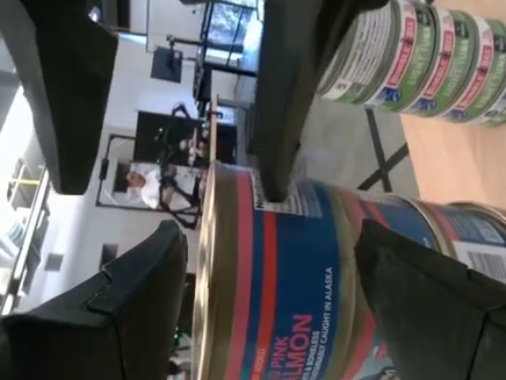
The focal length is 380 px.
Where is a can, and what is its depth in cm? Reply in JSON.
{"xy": [457, 38], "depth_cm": 26.6}
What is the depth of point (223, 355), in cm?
11.5
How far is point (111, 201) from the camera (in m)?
4.148
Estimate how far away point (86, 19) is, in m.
0.143
